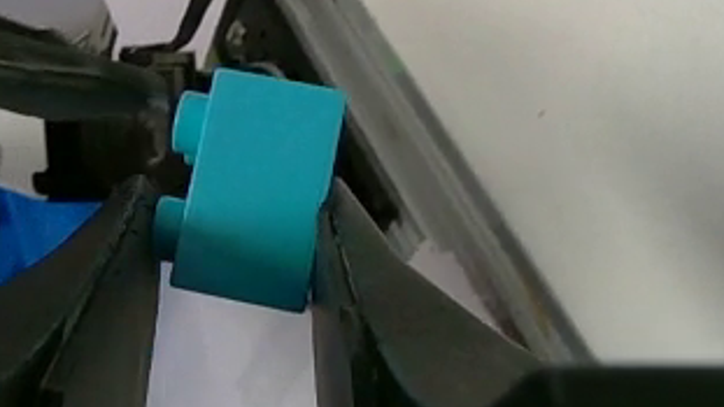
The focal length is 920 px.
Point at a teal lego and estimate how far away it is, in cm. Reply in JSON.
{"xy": [259, 140], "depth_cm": 13.3}
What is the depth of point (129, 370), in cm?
10.9
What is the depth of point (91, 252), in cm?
10.8
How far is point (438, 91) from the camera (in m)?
0.44
